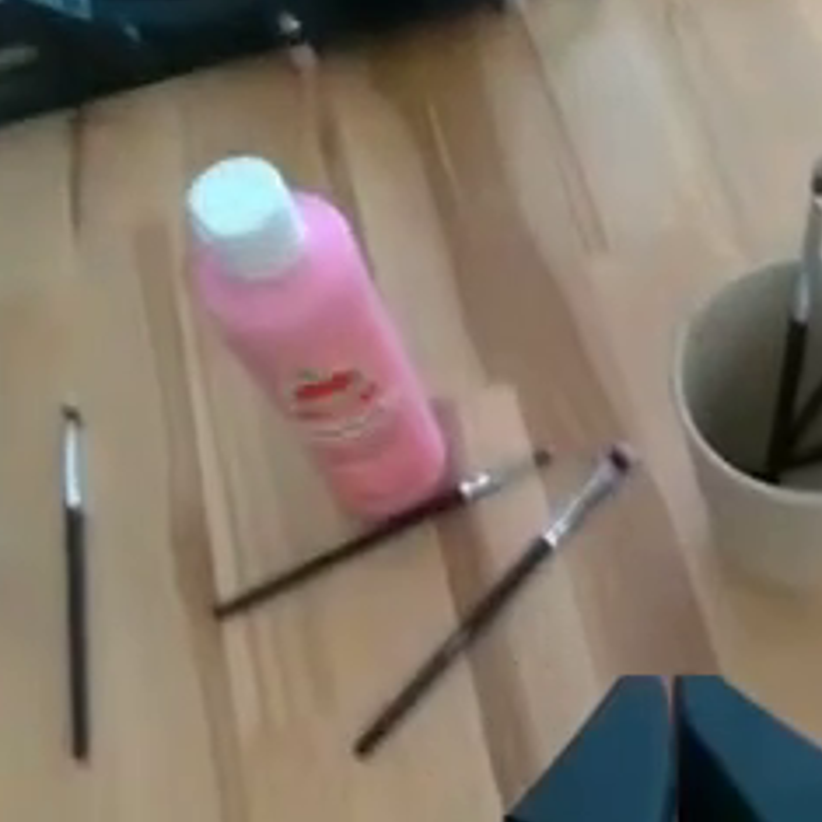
range to the dark-handled paintbrush at pixel (x=613, y=466) = 44.1cm
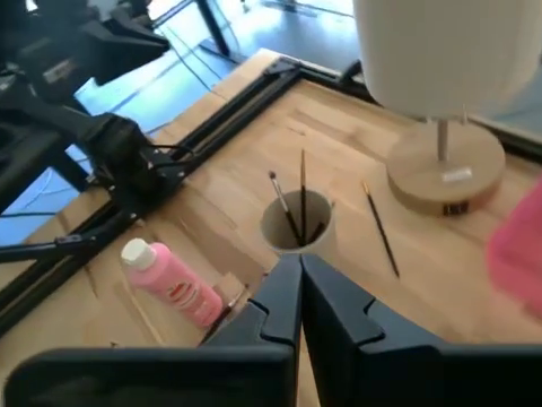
range to the beige paper cup at pixel (x=277, y=232) = 42.0cm
